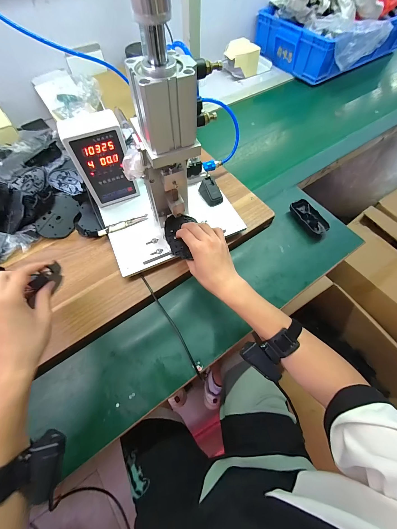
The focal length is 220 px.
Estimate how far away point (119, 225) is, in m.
0.519
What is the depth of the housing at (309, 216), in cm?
58.3
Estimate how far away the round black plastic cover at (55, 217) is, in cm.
53.4
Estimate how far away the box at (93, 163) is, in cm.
48.8
